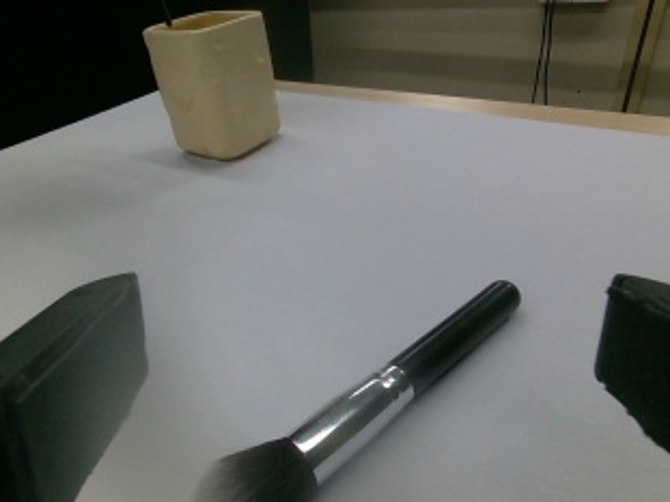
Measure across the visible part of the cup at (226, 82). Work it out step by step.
Physical size ≈ 9.6 cm
Edges: (165, 100), (273, 69)
Size in pixels = √((273 − 165)² + (100 − 69)²) = 112 px
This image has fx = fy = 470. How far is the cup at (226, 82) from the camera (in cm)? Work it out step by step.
Distance from the camera = focal length × physical size ÷ size in pixels = 470 × 9.6 ÷ 112 = 40.3 cm
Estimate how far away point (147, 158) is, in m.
0.443
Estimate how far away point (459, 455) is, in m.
0.167
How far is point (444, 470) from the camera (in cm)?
16.4
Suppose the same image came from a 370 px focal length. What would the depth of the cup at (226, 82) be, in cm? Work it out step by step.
Distance from the camera = focal length × physical size ÷ size in pixels = 370 × 9.6 ÷ 112 = 31.7 cm
